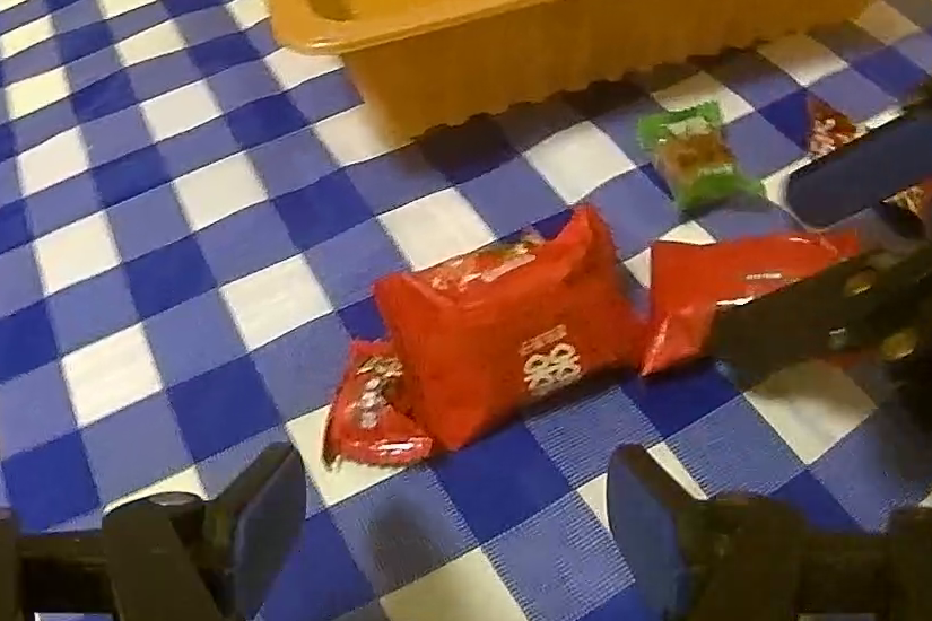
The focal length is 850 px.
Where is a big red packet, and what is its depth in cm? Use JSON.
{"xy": [506, 318], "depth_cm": 19.8}
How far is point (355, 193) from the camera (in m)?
0.28
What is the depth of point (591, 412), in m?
0.21
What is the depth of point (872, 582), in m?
0.08
